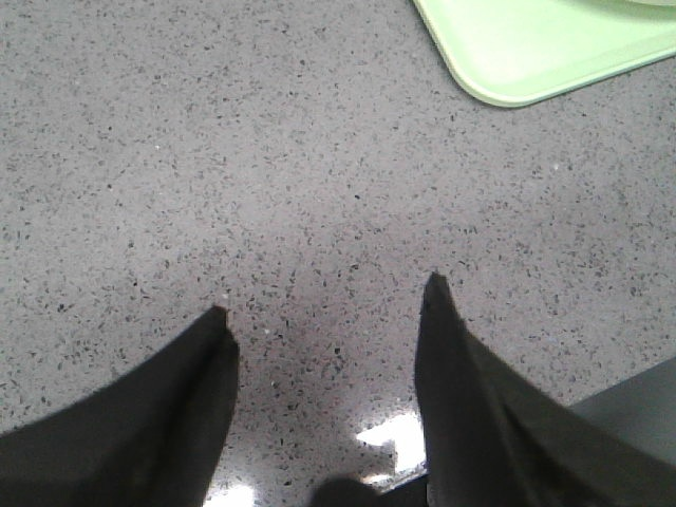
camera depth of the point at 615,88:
30.4 cm
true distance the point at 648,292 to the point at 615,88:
12.1 cm
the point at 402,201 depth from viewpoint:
27.1 cm
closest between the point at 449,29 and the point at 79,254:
the point at 79,254
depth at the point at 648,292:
26.5 cm
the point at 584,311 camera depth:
25.9 cm
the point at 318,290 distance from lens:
25.2 cm
